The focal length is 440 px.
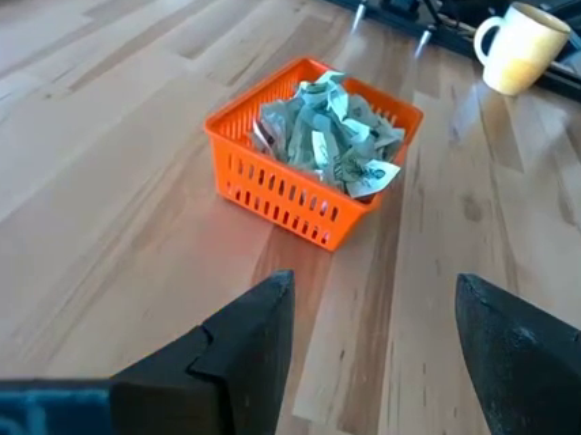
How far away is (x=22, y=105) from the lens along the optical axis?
32.9 centimetres

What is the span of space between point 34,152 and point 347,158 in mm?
199

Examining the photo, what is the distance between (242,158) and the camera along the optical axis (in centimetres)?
26.8

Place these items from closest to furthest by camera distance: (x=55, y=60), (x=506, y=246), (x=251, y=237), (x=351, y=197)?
(x=351, y=197) < (x=251, y=237) < (x=506, y=246) < (x=55, y=60)

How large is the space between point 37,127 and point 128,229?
11.0cm

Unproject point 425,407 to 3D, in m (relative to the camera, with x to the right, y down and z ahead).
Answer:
(0.072, 0.102, 0.229)

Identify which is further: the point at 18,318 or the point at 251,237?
the point at 251,237

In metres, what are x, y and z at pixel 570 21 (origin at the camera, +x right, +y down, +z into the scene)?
(0.438, -0.309, 0.640)

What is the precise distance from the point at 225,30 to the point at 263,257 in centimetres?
32.0

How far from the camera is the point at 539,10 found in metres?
0.57

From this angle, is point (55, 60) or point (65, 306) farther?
point (55, 60)

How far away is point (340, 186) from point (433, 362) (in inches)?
4.66

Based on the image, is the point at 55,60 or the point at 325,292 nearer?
the point at 325,292

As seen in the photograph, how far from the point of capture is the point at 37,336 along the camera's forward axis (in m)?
0.22

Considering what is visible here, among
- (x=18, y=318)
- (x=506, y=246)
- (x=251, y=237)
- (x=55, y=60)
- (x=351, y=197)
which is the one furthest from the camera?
(x=55, y=60)

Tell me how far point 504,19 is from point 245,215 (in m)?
0.48

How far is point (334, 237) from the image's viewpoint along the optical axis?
0.919 ft

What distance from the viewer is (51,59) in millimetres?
376

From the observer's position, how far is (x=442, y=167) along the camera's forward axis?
40.3cm

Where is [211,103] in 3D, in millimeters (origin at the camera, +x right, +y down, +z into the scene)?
(-66, -97, 387)

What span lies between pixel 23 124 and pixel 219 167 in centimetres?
14.1

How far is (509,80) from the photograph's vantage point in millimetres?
579

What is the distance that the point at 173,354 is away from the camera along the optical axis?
0.227ft
